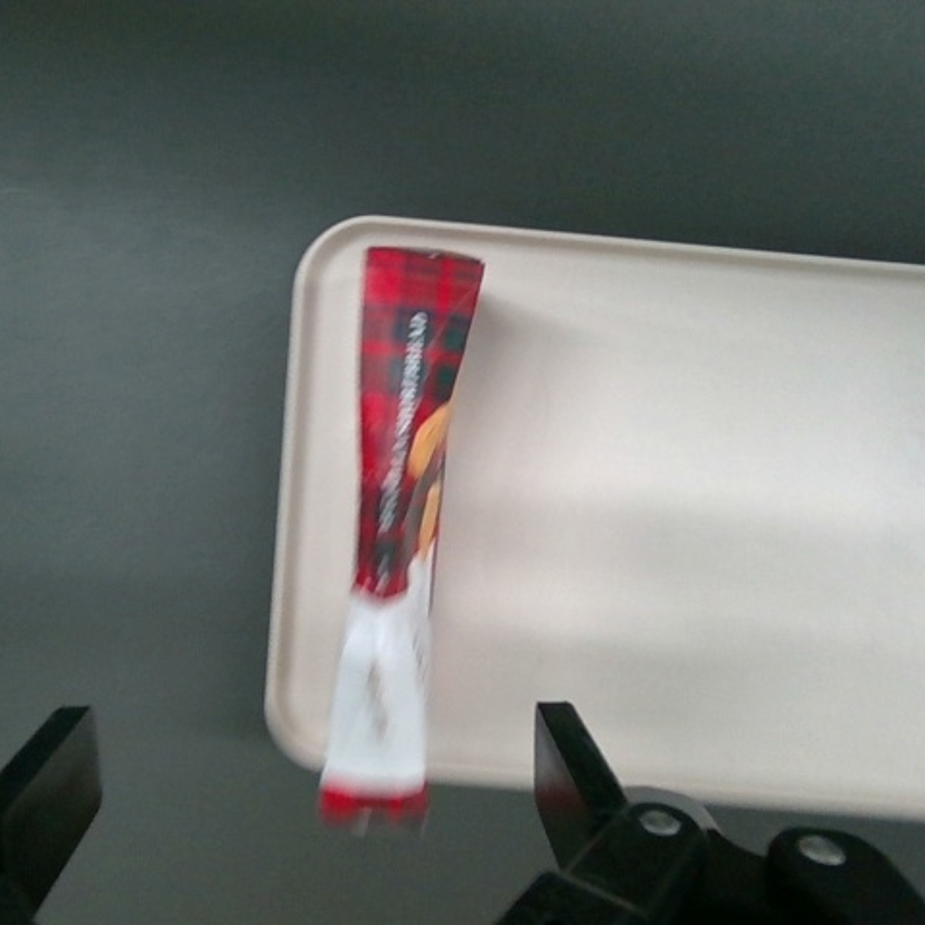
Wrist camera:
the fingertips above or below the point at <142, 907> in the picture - above
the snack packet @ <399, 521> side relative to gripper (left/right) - right
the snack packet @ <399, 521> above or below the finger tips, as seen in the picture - above
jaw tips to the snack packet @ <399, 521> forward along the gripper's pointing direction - 10 centimeters
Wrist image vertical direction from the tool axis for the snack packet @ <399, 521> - up
